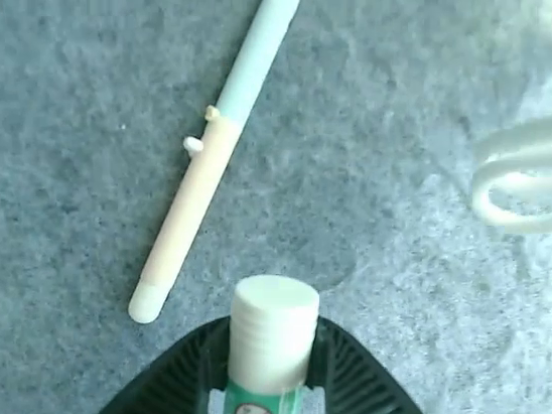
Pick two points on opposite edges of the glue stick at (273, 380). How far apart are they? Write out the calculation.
Physical size ≈ 1.9 cm
Edge pixels: (228, 377), (303, 383)
Apparent size = √((303 − 228)² + (383 − 377)²) = 75 px
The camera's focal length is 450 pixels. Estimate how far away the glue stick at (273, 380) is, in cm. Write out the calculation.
Depth = focal length × physical size / apparent size = 450 × 1.9 / 75 = 11.4 cm
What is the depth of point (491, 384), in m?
0.201
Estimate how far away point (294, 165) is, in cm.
17.4
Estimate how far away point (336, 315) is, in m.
0.184
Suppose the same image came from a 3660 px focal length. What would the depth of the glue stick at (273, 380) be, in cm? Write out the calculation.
Depth = focal length × physical size / apparent size = 3660 × 1.9 / 75 = 92.7 cm
